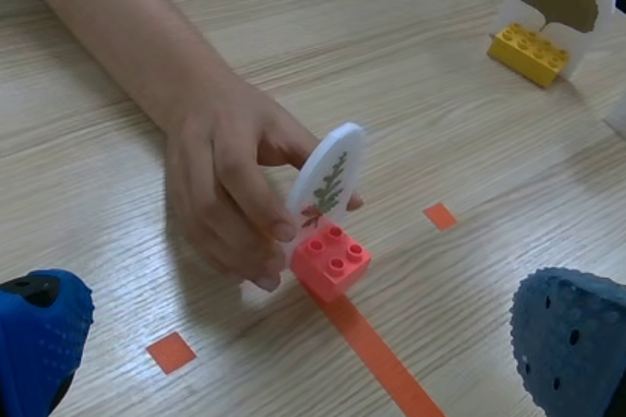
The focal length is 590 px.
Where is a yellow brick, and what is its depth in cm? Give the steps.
Position in the image: (518, 48)
Endpoints: (498, 35), (559, 72)
Size in pixels = √((559 − 498)² + (72 − 35)²) = 71 px
Actual size ≈ 6.4 cm
Depth = focal length × actual size / size in pixels = 590 × 6.4 / 71 = 53.2 cm
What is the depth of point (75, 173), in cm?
37.8
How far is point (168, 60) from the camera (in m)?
0.375
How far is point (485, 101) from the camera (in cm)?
50.5
